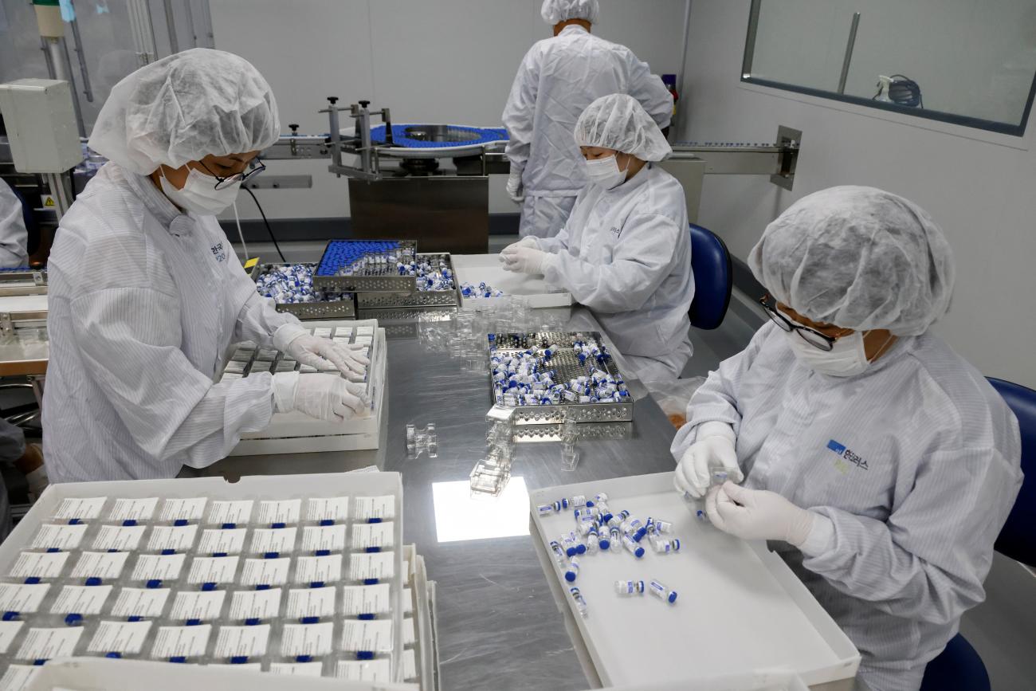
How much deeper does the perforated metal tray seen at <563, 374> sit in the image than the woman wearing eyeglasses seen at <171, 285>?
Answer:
0.4 metres
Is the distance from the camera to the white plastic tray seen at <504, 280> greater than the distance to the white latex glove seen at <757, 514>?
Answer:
Yes
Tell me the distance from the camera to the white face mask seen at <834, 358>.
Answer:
1.3 metres
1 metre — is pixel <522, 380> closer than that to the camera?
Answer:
No
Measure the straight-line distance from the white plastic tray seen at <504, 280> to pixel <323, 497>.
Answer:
1.3 metres
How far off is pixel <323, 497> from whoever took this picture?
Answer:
1.3 metres
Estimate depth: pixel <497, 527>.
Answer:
1.5 metres
